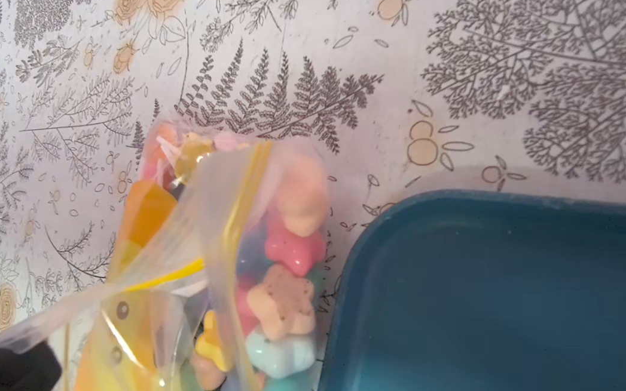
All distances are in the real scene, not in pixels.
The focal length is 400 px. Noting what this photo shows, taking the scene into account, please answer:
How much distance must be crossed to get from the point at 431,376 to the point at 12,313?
313 millimetres

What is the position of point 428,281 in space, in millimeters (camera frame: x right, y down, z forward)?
(39, 28, 143)

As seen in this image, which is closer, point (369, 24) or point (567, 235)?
point (567, 235)

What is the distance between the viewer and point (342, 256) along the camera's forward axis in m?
0.164

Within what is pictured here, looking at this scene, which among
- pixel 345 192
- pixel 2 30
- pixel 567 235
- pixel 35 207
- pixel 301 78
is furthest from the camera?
pixel 2 30

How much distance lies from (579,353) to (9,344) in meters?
0.151

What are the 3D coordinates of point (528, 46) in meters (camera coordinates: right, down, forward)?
(0.071, -0.046, 0.148)

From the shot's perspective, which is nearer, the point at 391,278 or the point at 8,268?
the point at 391,278

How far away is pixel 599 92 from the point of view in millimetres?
136

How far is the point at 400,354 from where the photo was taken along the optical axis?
0.142 metres

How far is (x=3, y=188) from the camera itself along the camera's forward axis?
0.325 meters

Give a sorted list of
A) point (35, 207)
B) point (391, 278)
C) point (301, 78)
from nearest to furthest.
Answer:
1. point (391, 278)
2. point (301, 78)
3. point (35, 207)

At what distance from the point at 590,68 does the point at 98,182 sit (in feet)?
0.852

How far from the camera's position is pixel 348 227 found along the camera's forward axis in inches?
6.52

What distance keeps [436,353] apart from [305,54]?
0.431 ft

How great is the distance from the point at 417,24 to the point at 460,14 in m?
0.016

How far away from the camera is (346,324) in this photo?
14.6 centimetres

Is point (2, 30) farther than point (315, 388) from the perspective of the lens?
Yes

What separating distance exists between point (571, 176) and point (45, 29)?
1.266 ft

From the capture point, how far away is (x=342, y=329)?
14.5 cm

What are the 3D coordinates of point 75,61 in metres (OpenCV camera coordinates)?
(-0.184, -0.096, 0.297)

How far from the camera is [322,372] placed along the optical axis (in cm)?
14.3

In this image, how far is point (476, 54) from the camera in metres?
0.156
